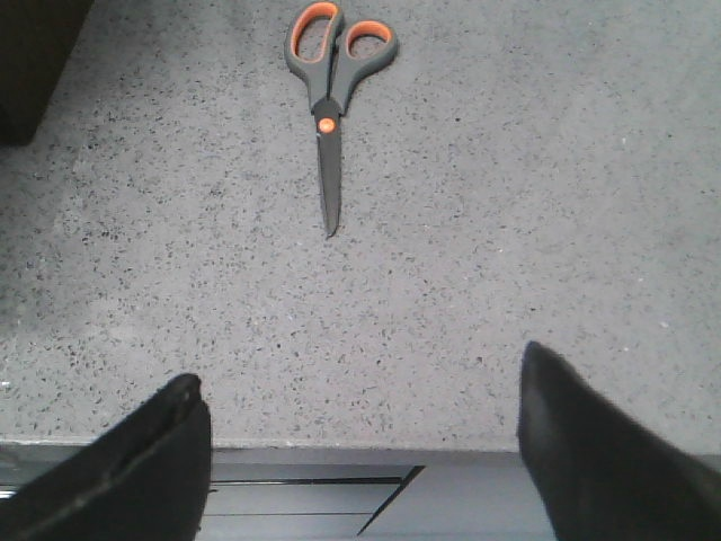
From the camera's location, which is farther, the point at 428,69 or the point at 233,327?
the point at 428,69

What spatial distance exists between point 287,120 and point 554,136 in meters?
0.18

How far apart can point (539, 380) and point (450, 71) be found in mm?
335

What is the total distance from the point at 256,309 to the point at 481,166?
0.17 metres

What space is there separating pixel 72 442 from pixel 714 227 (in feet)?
1.23

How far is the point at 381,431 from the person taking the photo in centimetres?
26.4

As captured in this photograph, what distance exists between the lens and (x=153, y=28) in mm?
395

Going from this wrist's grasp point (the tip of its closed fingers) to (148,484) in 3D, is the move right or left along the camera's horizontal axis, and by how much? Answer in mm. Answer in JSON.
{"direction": "left", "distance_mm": 35}

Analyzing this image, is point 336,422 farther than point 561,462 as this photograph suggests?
Yes

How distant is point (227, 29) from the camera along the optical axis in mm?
402

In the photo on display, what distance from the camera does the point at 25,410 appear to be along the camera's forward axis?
255 mm

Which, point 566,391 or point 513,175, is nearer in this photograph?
point 566,391

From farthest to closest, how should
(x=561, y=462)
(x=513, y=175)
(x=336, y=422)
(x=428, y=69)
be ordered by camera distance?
(x=428, y=69) > (x=513, y=175) > (x=336, y=422) > (x=561, y=462)

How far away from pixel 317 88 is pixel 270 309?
160 millimetres

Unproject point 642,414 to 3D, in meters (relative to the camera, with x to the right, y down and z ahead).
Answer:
(0.143, 0.078, 0.280)

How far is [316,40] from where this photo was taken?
0.41 m

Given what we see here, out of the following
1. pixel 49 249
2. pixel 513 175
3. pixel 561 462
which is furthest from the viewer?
pixel 513 175

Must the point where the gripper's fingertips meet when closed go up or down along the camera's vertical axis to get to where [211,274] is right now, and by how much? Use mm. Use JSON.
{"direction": "up", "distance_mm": 23}

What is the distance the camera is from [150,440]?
87 mm

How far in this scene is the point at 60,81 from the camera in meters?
0.36

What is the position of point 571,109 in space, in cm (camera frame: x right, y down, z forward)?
(15.0, -10.3, 39.0)

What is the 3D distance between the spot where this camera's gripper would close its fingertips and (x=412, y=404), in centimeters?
16.2

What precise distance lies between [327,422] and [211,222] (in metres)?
0.13

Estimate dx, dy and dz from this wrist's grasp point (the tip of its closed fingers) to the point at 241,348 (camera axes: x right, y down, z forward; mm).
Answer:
(-61, 14, 162)

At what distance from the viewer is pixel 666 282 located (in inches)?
12.66

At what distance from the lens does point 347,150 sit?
1.158 ft

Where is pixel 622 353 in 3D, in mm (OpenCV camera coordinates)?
(140, 51, 296)
